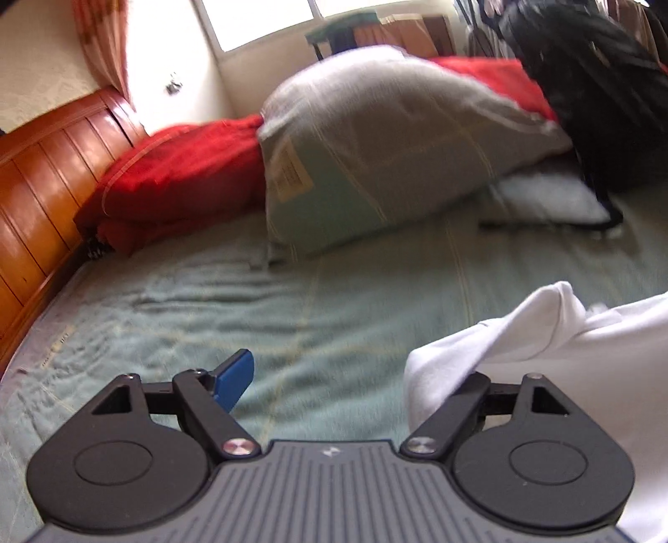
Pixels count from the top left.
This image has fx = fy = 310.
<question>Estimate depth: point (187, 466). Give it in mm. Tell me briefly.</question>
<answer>Point (187, 466) sits 51 millimetres from the camera.</answer>
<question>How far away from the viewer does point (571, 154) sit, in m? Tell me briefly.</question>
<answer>The camera sees point (571, 154) at a depth of 0.339 metres.</answer>
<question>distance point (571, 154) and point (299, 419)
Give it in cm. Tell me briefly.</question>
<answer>The actual distance between point (571, 154) and point (299, 419) is close to 50.8 centimetres.</answer>
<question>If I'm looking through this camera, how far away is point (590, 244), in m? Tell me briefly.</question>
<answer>In this image, the depth of point (590, 244) is roughly 0.250 metres.</answer>
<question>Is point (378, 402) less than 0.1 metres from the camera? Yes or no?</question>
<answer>no</answer>
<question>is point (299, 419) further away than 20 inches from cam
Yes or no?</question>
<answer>no</answer>
